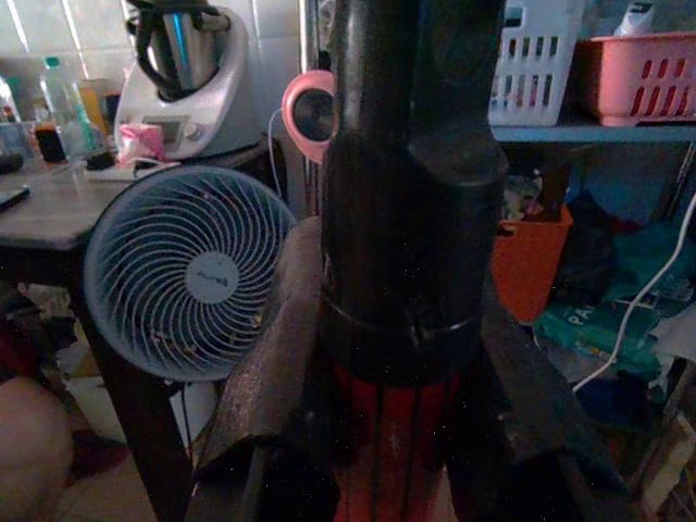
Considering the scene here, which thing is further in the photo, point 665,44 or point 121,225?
point 665,44

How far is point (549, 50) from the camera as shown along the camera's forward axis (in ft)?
2.059

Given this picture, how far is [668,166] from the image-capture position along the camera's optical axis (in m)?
0.950

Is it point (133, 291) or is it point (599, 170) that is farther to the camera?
point (599, 170)

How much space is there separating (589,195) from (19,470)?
40.09 inches

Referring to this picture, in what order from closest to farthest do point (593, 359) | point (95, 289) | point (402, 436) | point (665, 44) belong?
point (402, 436) → point (95, 289) → point (665, 44) → point (593, 359)

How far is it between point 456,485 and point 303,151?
73.4cm

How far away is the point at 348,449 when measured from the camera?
0.228ft

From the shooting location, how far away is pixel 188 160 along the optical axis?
2.992 feet

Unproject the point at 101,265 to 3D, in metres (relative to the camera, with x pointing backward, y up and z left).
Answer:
(-0.447, -0.005, 0.252)

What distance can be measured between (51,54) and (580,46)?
123.0cm

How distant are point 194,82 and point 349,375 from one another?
1000 mm

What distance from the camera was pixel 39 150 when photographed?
3.441 ft

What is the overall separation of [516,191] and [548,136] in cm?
20.6

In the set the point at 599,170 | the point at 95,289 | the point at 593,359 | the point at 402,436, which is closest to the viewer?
the point at 402,436

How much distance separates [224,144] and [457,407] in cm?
97.9

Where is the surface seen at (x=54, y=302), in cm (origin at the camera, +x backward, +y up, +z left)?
(-109.2, -10.3, 73.2)

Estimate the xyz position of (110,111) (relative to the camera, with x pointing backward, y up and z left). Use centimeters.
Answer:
(-105.6, 36.0, 57.6)

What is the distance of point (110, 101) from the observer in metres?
1.057

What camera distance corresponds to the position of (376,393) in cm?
6.1

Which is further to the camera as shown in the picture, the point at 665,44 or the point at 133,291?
the point at 665,44

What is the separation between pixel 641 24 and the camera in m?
0.566

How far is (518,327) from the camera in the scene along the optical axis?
6.8 cm
